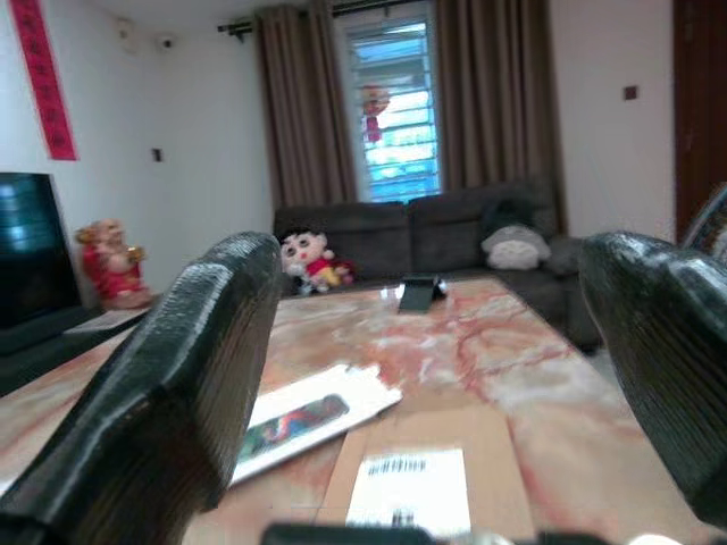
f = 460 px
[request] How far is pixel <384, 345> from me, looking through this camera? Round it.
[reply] ~74 cm
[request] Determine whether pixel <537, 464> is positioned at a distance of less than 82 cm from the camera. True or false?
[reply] True
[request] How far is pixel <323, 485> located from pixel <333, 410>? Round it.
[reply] ~9 cm
